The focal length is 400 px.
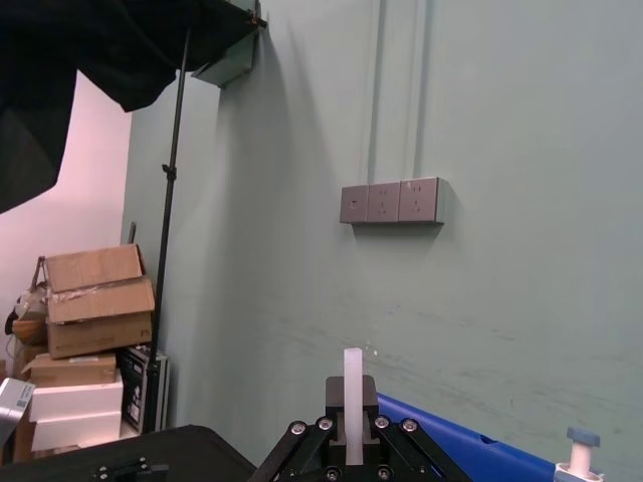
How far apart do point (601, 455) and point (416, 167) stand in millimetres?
580

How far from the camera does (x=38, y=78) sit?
108.3cm

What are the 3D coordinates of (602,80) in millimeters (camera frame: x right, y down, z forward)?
(421, -254, 596)

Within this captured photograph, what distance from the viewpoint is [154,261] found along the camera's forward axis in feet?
6.556

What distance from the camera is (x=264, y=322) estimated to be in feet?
3.970

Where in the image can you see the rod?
(352, 397)

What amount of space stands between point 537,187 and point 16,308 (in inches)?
87.56

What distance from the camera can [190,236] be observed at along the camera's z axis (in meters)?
1.658

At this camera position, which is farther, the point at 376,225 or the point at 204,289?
the point at 204,289

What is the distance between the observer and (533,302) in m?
0.646

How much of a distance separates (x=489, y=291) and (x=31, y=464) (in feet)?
2.746

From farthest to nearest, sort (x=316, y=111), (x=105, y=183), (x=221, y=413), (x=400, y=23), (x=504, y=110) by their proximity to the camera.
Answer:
(x=105, y=183) → (x=221, y=413) → (x=316, y=111) → (x=400, y=23) → (x=504, y=110)

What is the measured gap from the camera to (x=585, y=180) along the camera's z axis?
60.4 cm

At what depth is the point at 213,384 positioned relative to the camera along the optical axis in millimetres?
1429

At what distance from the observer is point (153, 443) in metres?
0.761

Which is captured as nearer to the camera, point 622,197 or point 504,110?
point 622,197

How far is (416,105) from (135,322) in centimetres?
150.0

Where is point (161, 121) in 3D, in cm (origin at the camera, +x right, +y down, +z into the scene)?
(-86.1, -66.4, 206.3)
